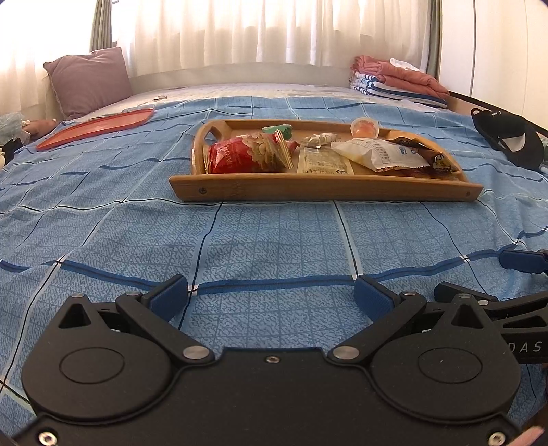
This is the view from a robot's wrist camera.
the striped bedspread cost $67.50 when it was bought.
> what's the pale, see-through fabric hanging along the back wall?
curtains
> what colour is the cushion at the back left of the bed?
dusty mauve
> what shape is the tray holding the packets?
rectangular with rounded corners
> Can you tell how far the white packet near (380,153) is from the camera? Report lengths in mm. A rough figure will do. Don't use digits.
Two hundred seventy millimetres.
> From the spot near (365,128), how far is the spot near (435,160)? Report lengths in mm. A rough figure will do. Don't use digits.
One hundred thirty-six millimetres.
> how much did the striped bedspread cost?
the striped bedspread cost $67.50.
